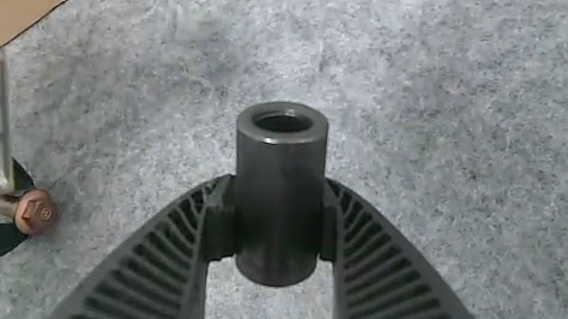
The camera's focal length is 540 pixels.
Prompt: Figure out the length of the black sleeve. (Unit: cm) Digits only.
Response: 4.2

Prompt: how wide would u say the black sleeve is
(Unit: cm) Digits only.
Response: 2.0

